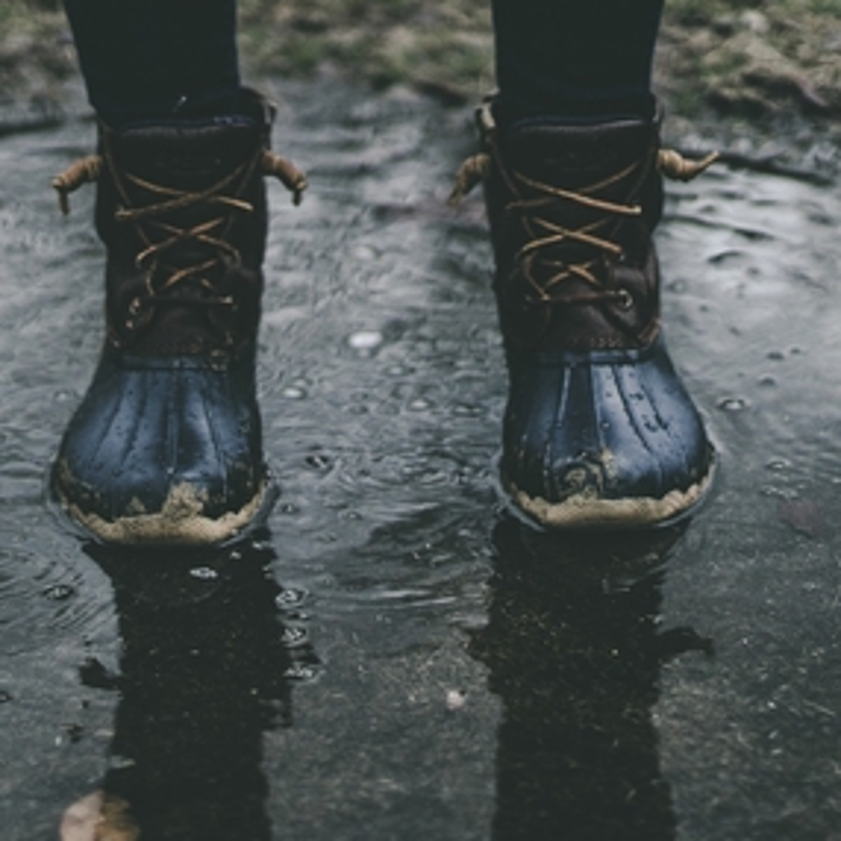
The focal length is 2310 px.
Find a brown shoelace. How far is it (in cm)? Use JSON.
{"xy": [566, 233], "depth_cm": 117.8}
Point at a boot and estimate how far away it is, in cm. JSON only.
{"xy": [174, 330], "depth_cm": 118.6}
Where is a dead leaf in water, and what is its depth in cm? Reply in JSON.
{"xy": [98, 833], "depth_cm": 97.6}
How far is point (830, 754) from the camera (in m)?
1.007
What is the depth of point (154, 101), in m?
1.153
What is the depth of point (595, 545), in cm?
115.5
